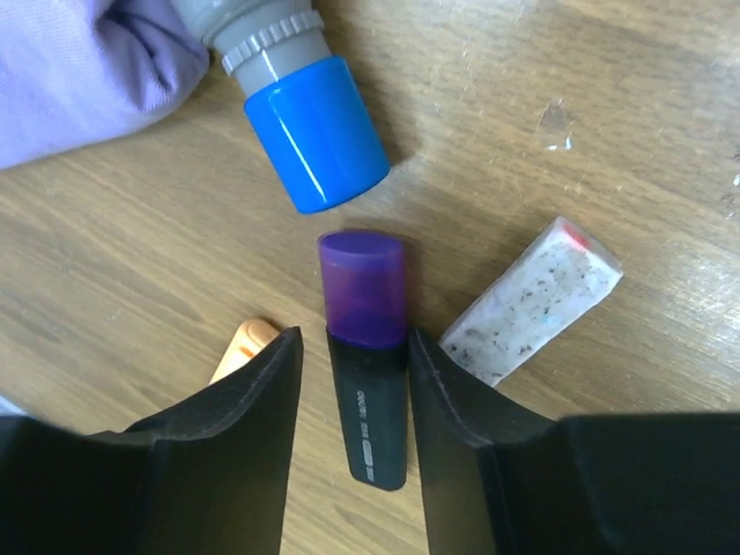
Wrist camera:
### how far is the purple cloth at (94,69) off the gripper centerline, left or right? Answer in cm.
left by 5.8 cm

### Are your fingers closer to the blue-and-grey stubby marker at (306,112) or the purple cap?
the purple cap

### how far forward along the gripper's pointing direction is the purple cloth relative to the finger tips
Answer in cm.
roughly 2.3 cm

